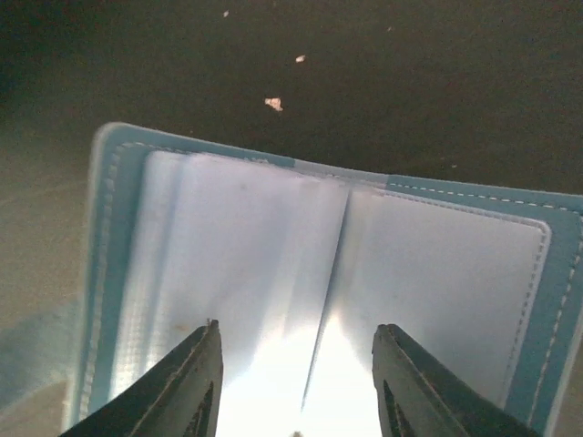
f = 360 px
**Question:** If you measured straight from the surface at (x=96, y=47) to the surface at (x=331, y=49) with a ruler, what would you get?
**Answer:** The surface at (x=96, y=47) and the surface at (x=331, y=49) sit about 9.0 centimeters from each other.

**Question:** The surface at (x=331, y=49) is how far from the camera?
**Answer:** The range from the camera to the surface at (x=331, y=49) is 12.5 centimeters.

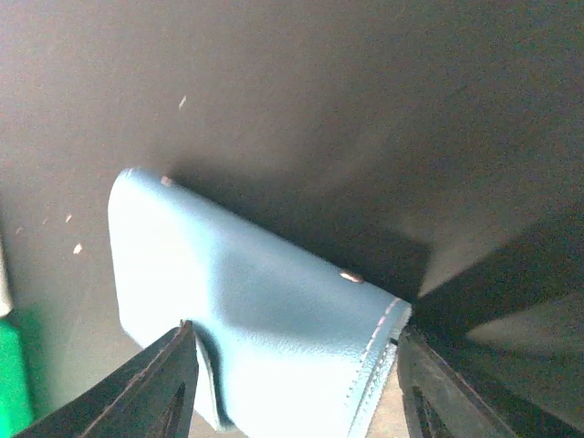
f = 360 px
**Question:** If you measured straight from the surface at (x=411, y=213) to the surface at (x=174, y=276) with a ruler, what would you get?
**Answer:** The surface at (x=411, y=213) and the surface at (x=174, y=276) sit about 7.3 centimeters from each other.

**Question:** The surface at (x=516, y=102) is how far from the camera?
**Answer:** The range from the camera to the surface at (x=516, y=102) is 7.1 centimeters.

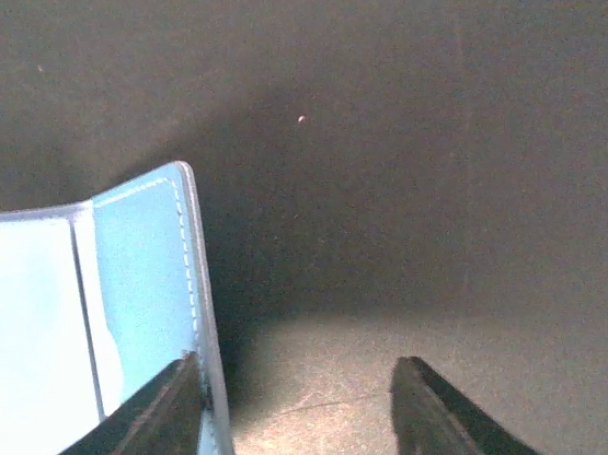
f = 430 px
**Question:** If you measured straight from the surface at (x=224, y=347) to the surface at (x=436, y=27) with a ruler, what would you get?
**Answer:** The surface at (x=224, y=347) and the surface at (x=436, y=27) sit about 12.5 centimeters from each other.

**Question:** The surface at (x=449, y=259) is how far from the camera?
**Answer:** The range from the camera to the surface at (x=449, y=259) is 14.1 centimeters.

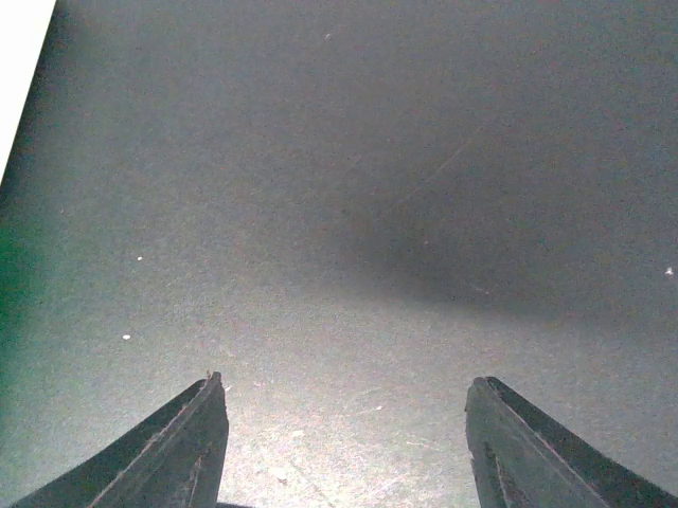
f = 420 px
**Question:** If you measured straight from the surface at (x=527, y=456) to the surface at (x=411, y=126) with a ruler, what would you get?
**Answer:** The surface at (x=527, y=456) and the surface at (x=411, y=126) sit about 11.5 centimeters from each other.

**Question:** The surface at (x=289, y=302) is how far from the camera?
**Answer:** The range from the camera to the surface at (x=289, y=302) is 15.6 centimeters.

